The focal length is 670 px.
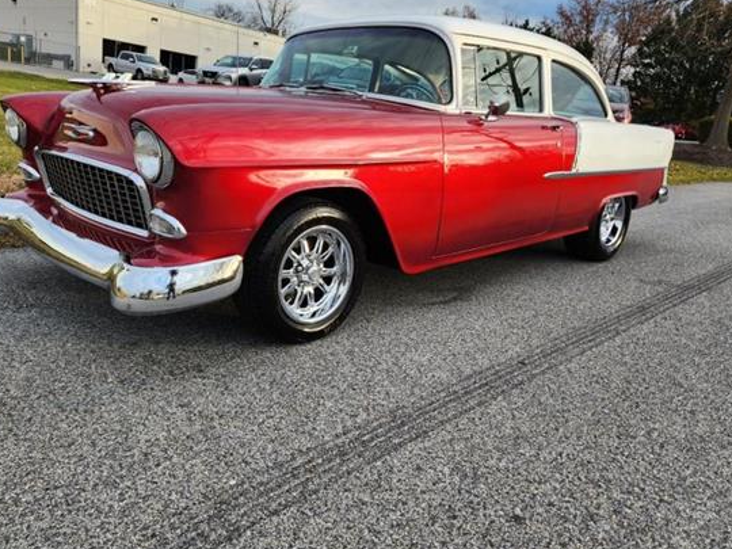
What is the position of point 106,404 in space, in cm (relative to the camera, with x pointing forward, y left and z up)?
(251, 98, -49)

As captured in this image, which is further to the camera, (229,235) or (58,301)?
(58,301)

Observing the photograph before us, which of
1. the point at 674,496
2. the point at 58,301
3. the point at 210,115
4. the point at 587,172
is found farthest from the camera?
the point at 587,172

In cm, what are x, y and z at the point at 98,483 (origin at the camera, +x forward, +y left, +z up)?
(205, 83, -64)

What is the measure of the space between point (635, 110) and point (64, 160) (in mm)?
42196

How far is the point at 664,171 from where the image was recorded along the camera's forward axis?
6021mm

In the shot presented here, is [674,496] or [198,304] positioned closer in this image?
[674,496]

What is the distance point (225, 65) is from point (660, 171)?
86.7 feet

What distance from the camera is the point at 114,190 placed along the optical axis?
2.95m

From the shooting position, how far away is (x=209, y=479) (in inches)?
83.7

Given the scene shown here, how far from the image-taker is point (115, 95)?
3114mm

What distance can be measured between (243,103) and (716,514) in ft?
8.01

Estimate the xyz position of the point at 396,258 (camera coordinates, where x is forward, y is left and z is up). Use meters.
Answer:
(3.48, -0.16, 0.09)

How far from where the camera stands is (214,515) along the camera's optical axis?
6.41 feet

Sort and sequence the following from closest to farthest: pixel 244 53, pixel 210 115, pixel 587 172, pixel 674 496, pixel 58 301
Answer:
pixel 674 496 < pixel 210 115 < pixel 58 301 < pixel 587 172 < pixel 244 53

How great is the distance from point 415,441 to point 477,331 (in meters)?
1.29

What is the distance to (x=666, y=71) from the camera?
39.4 metres

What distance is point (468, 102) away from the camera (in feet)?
12.5

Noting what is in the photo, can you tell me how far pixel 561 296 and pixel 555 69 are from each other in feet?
5.20

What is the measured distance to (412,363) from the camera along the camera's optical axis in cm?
314

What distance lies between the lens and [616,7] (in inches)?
770

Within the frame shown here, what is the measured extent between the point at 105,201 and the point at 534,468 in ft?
7.11

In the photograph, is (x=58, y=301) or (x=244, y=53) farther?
(x=244, y=53)
